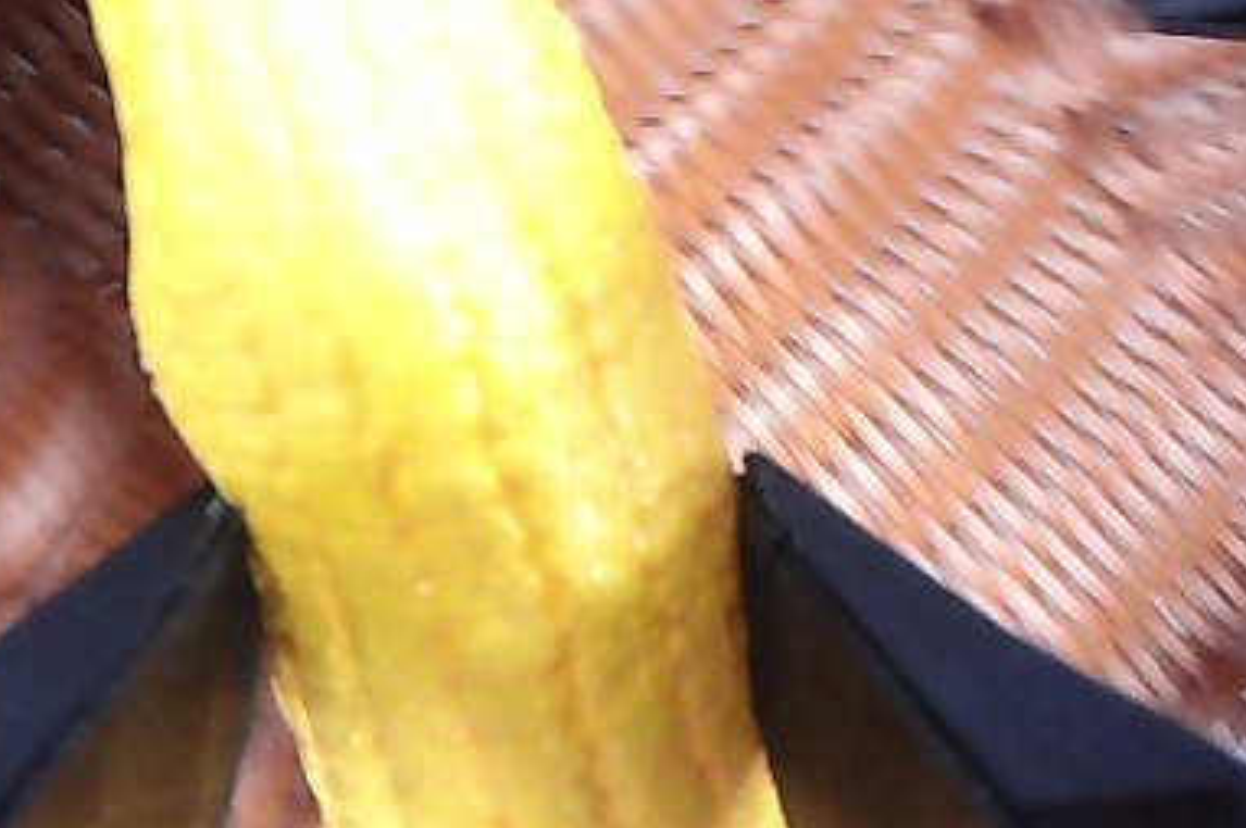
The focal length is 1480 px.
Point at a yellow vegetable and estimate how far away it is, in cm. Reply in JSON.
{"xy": [415, 334], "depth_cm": 13.3}
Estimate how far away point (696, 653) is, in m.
0.149
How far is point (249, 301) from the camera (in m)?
0.136
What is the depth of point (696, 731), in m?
0.147
